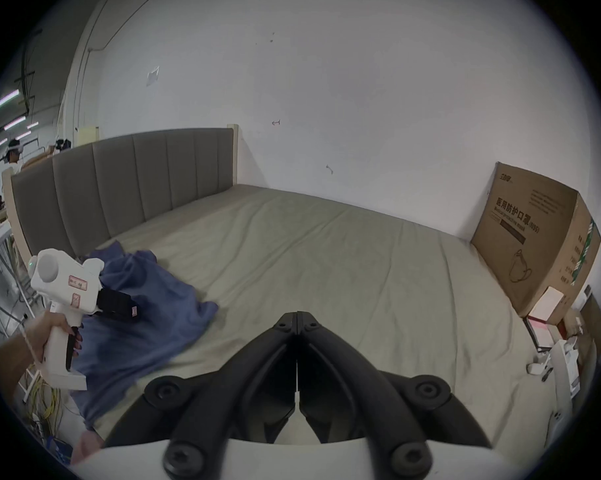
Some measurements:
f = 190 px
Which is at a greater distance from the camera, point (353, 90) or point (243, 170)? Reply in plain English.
Point (243, 170) is deeper.
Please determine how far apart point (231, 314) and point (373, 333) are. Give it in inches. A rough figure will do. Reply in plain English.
Close to 10 inches.
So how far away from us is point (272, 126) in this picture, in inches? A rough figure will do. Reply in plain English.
Close to 36 inches.
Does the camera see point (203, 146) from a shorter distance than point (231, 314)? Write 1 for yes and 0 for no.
0
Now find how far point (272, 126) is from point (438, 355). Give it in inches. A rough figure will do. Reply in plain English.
It comes to 46 inches.
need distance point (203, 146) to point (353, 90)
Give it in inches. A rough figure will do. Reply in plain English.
approx 31 inches
